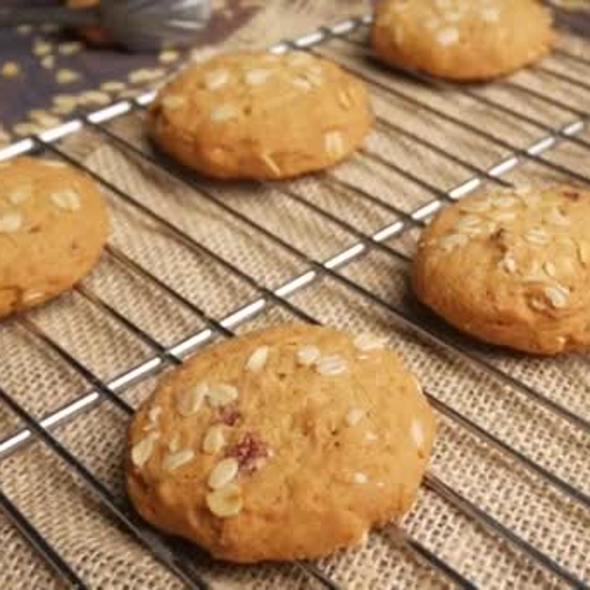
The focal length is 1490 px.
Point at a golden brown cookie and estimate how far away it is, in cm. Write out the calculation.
Location: (282, 445)
Opposite edges: (130, 473), (430, 414)
Apparent size = √((430 - 130)² + (473 - 414)²) = 306 px
Actual size ≈ 7.2 cm
Distance = focal length · actual size / apparent size = 1490 · 7.2 / 306 = 35.1 cm
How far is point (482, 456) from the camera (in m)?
0.378
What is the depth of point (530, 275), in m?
0.402
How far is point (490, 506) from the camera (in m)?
0.366
